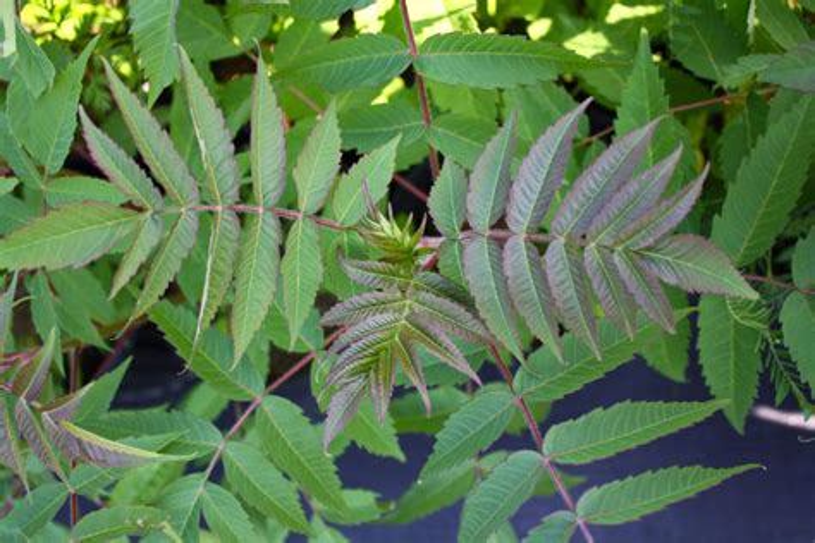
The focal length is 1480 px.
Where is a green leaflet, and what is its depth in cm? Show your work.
Pixel: (650, 492)
Edge pixels: (578, 512), (759, 466)
Apparent size = √((759 − 578)² + (512 − 466)²) = 187 px
True size ≈ 7.8 cm
Depth = focal length × true size / apparent size = 1480 × 7.8 / 187 = 61.7 cm
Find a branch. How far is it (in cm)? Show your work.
Pixel: (260, 401)
Edge pixels: (203, 478), (339, 329)
Apparent size = √((339 − 203)² + (478 − 329)²) = 202 px
True size ≈ 9.2 cm
Depth = focal length × true size / apparent size = 1480 × 9.2 / 202 = 67.4 cm
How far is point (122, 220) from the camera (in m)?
0.58
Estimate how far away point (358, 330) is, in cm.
55.9
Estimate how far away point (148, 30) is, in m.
0.63
